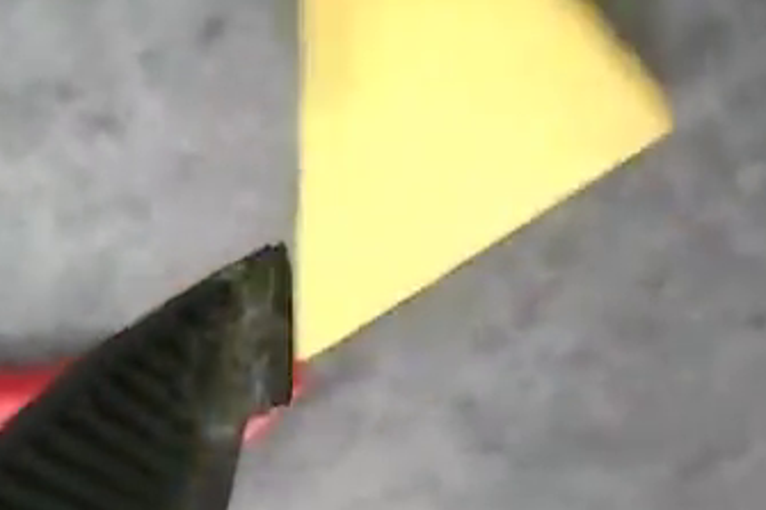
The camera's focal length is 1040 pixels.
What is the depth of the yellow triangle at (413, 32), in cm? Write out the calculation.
Real size: about 4.1 cm
Edge pixels: (302, 31), (611, 34)
Apparent size = sqrt((611 - 302)^2 + (34 - 31)^2) = 309 px
Depth = focal length * real size / apparent size = 1040 * 4.1 / 309 = 13.8 cm
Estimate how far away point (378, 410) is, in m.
0.176
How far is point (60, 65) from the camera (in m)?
0.154
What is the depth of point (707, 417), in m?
0.169
